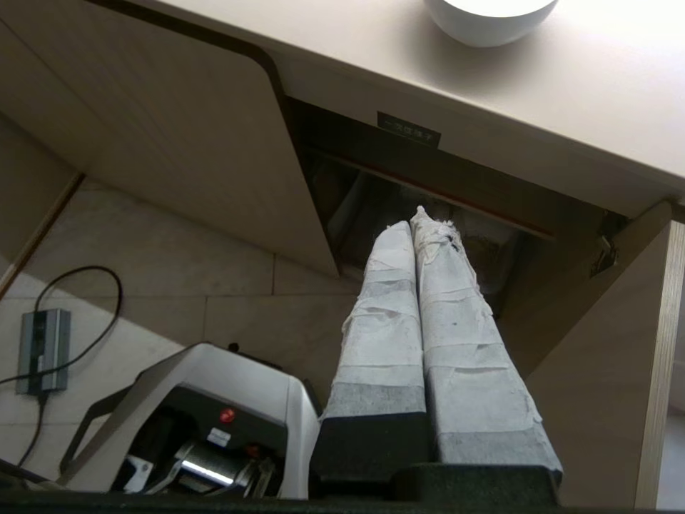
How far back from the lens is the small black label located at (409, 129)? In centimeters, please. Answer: 47
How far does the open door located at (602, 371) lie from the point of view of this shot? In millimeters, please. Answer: 417
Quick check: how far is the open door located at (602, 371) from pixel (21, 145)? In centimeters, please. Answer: 144
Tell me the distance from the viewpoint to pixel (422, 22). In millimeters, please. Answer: 397
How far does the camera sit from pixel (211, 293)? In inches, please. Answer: 53
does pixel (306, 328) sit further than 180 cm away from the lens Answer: No.
